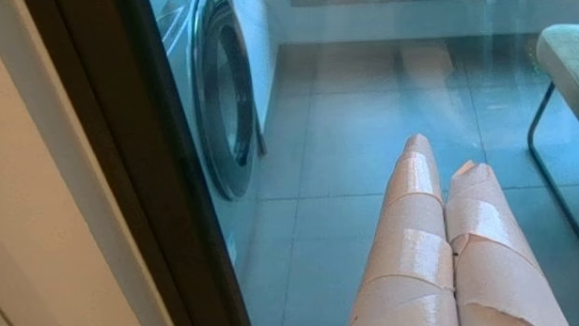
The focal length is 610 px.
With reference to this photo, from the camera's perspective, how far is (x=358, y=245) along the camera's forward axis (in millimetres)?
1065

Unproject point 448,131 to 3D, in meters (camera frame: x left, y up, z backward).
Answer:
(-0.239, 0.046, -0.893)

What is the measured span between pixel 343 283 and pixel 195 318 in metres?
0.286

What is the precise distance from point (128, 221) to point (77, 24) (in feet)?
1.065

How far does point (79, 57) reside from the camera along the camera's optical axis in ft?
2.705

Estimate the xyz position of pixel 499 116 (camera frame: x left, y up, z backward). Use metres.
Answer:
(-0.308, 0.068, -0.866)

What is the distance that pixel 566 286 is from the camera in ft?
3.596

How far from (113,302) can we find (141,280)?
0.072m

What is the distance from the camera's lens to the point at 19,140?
80.4 cm

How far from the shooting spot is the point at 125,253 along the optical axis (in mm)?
1005

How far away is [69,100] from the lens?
865mm

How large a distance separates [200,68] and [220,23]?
0.076m

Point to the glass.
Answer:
[370,217]

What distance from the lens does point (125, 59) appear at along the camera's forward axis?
32.27 inches

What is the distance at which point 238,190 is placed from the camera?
1009 millimetres
